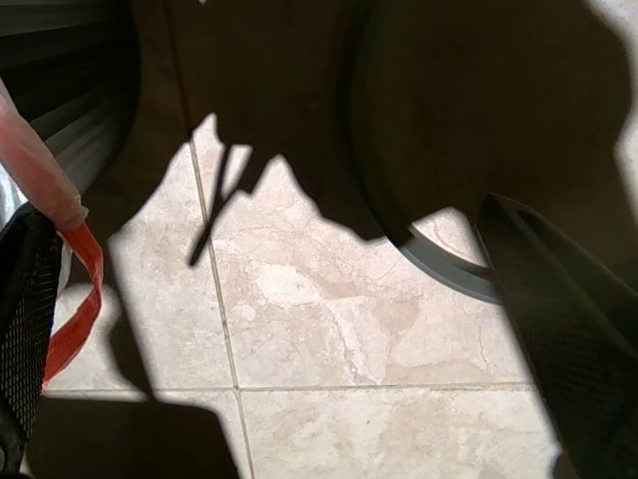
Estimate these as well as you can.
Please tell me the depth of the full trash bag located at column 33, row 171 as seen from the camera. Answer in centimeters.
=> 9.2 cm.
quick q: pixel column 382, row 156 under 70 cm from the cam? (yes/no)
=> Yes.
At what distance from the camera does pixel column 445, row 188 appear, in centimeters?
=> 34.1 cm.
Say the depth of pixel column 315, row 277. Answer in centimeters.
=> 36.8 cm.
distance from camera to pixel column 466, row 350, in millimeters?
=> 391 mm.
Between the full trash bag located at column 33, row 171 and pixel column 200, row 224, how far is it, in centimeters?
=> 26.1 cm.
